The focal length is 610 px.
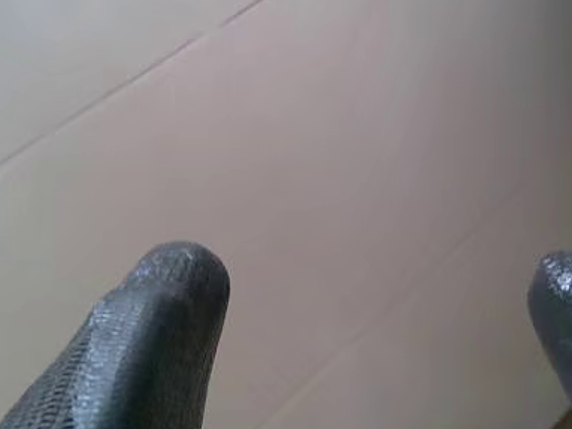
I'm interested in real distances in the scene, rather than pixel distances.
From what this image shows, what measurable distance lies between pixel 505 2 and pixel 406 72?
9.1cm

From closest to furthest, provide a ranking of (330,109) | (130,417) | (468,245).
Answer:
(130,417) → (330,109) → (468,245)

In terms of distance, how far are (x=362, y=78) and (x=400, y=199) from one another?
100mm

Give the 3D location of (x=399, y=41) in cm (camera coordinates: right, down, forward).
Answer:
(6.6, -10.0, 34.5)

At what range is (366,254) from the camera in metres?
0.413

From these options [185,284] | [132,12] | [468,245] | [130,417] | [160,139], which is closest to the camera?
[130,417]

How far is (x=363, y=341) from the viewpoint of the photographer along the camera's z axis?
454 millimetres

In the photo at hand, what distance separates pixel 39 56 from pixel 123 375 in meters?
0.207

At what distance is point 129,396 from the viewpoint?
6.5cm

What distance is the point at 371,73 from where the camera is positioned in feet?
1.126

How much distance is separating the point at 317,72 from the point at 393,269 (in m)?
0.175

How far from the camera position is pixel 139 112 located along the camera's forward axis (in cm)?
27.6

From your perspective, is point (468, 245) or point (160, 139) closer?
point (160, 139)

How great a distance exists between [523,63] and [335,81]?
0.567 feet

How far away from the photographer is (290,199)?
1.148ft

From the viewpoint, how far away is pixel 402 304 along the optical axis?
0.463 meters

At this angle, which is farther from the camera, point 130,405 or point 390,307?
point 390,307

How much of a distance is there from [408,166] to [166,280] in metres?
0.330

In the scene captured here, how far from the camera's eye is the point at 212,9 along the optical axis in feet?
0.898

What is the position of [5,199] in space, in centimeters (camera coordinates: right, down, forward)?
(-11.4, -0.6, 26.0)

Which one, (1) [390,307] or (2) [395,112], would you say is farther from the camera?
(1) [390,307]

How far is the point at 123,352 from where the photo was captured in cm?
6.9

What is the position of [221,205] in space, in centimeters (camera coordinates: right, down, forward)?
(-3.3, -0.5, 32.4)
